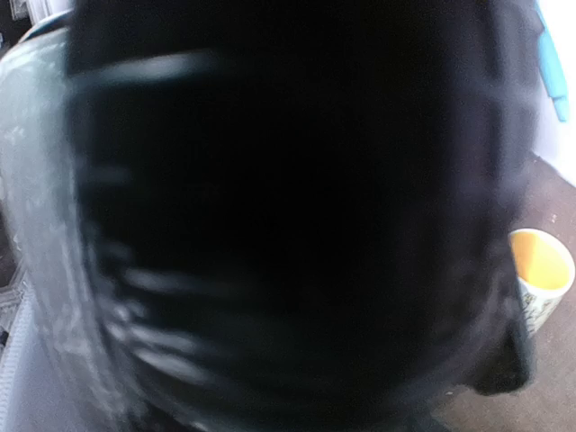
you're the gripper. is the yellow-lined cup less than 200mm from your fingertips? No
